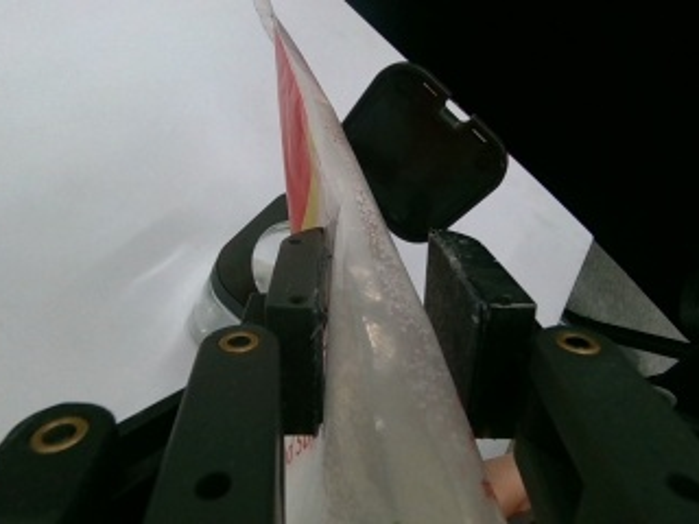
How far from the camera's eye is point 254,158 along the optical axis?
34.2 centimetres

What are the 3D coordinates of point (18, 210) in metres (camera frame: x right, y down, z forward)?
(-0.185, -0.029, 0.256)

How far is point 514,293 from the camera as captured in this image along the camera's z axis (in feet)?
0.271

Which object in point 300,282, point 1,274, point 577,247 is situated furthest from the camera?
point 577,247

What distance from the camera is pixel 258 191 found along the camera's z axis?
0.332m

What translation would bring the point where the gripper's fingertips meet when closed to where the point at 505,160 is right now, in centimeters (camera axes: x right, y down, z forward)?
(6.2, -4.6, 9.5)

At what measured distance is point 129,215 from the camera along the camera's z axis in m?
0.284

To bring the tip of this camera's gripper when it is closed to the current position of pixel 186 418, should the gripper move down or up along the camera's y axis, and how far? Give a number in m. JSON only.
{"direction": "down", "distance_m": 0.017}

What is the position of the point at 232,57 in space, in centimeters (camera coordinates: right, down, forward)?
(-9.3, -16.2, 37.2)

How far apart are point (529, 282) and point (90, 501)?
1.339 feet

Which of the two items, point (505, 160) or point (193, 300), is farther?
point (193, 300)

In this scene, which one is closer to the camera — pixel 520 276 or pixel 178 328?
pixel 178 328

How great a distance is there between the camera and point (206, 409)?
60 mm

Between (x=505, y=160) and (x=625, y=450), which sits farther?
(x=505, y=160)

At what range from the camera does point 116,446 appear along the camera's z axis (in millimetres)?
60

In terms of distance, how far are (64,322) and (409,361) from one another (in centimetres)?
23.1

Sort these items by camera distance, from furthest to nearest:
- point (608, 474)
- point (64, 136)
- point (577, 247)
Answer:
1. point (577, 247)
2. point (64, 136)
3. point (608, 474)

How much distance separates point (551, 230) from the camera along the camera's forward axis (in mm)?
457

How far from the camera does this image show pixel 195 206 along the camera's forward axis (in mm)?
306

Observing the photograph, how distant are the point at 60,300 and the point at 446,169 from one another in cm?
21.1

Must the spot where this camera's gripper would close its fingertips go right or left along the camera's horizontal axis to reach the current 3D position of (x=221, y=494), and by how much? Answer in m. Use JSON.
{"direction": "left", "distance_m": 0.019}

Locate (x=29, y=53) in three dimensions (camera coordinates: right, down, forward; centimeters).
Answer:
(-20.7, -13.5, 29.6)

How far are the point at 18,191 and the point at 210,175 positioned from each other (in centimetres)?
11.3

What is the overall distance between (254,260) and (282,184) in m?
0.139

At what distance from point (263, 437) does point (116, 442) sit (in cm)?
2.1

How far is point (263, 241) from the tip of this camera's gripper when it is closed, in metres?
0.121

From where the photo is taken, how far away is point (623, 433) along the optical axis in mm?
58
